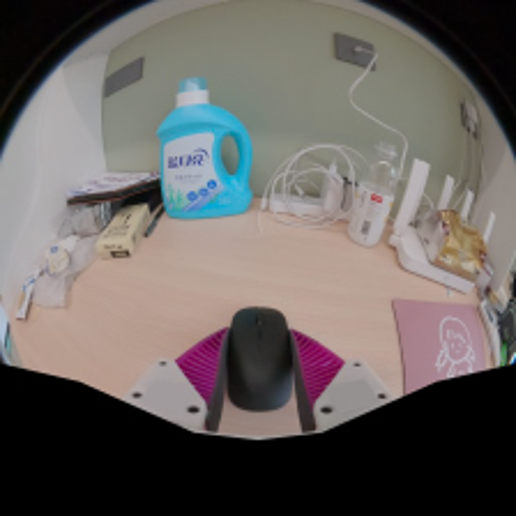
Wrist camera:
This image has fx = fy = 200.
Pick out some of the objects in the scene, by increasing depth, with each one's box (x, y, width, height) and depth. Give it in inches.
1. clear plastic bottle: [348, 143, 51, 103]; 10.5 in
2. white wifi router: [389, 159, 106, 134]; 10.5 in
3. beige small box: [97, 203, 53, 55]; 11.9 in
4. blue detergent bottle: [157, 78, 96, 141]; 13.1 in
5. white power strip: [270, 177, 82, 44]; 13.5 in
6. white cable: [260, 143, 97, 85]; 16.2 in

